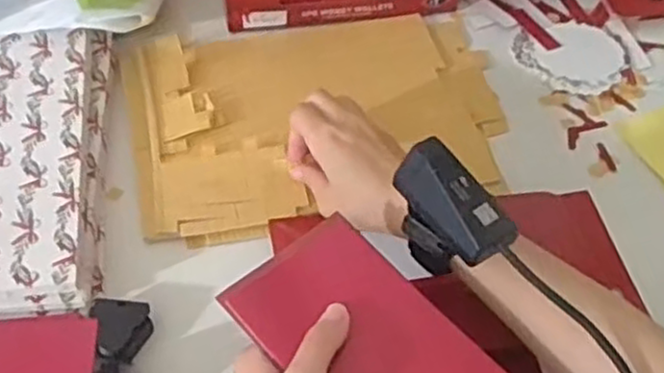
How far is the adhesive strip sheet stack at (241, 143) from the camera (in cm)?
55.7
